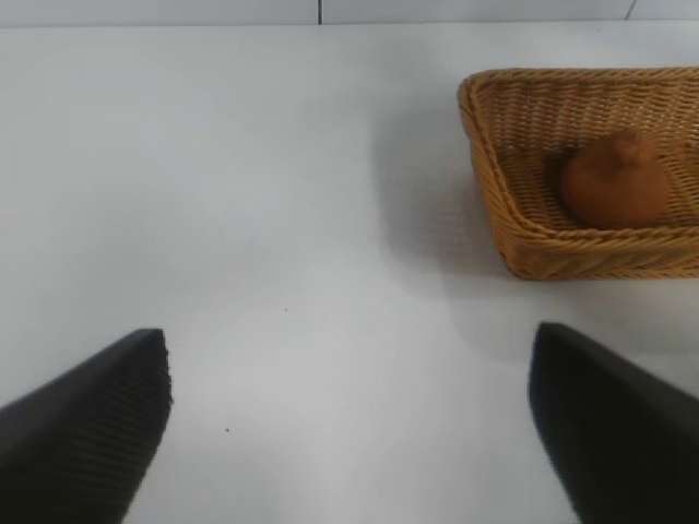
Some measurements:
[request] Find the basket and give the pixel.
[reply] x=513, y=234
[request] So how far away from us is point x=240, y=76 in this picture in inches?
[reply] Point x=240, y=76 sits 23.9 in from the camera.
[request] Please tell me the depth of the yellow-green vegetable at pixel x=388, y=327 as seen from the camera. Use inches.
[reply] I don't see any yellow-green vegetable in this image.
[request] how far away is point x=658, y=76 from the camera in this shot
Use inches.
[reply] The distance between the lens and point x=658, y=76 is 19.3 in.
